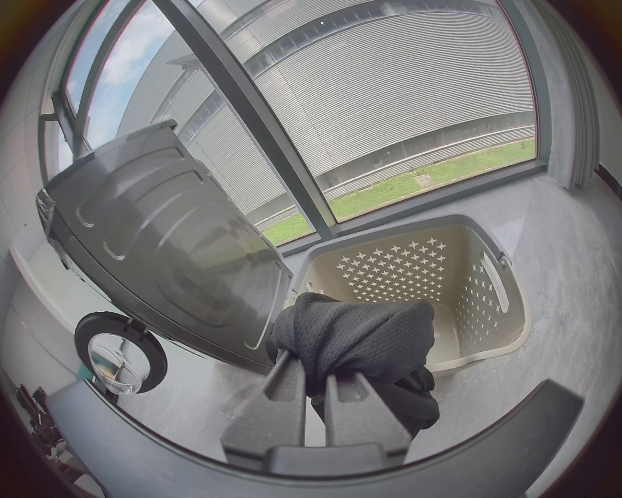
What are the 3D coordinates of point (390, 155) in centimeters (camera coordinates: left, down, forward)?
(-37.1, -43.8, 68.4)

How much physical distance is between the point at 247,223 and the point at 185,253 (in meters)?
0.230

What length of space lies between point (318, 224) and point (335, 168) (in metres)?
0.290

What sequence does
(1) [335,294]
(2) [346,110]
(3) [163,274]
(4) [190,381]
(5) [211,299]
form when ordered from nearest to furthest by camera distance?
(3) [163,274] < (5) [211,299] < (1) [335,294] < (2) [346,110] < (4) [190,381]

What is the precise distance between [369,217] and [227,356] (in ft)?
2.798

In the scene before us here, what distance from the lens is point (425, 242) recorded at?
309 millimetres

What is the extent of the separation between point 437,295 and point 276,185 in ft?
2.666

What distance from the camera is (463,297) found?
1.039 ft

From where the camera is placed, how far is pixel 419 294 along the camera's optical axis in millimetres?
430

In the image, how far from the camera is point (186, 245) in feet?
1.038

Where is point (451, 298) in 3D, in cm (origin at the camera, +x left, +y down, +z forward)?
(-39.3, 14.1, 38.0)

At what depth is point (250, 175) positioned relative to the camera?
2.568 feet

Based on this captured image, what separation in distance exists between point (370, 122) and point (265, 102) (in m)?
0.461

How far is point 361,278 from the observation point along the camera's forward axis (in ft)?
1.427

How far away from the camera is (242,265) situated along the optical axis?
447mm

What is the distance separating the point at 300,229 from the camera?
3.323 ft

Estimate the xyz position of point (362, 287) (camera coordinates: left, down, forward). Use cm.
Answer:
(-14.3, 11.0, 46.0)

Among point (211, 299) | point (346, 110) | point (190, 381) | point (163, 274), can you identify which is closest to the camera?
point (163, 274)

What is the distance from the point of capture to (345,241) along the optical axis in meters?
0.363

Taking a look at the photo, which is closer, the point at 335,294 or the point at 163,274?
the point at 163,274

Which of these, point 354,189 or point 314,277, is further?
point 354,189

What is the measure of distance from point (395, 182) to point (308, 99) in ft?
1.857

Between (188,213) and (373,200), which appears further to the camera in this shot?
(373,200)
